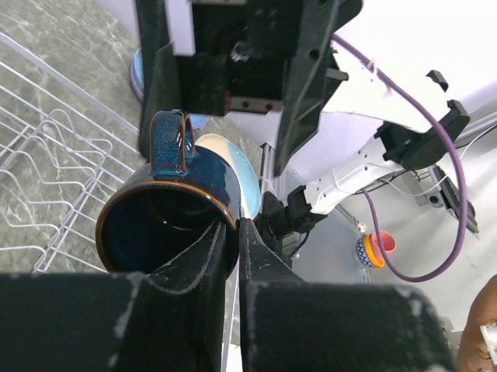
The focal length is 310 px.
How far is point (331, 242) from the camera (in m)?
0.952
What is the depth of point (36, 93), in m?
0.457
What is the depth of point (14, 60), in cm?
45.5
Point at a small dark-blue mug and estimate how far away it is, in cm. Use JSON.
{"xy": [163, 209], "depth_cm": 18.0}
